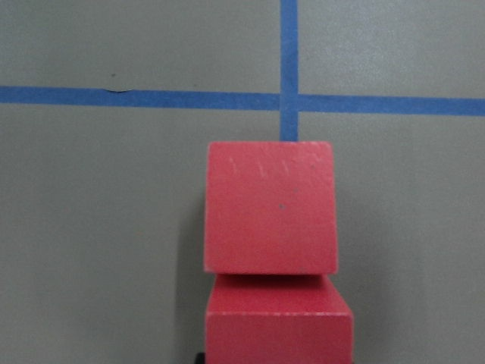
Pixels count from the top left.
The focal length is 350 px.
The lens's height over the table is 18 cm.
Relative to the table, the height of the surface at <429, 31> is 0 cm.
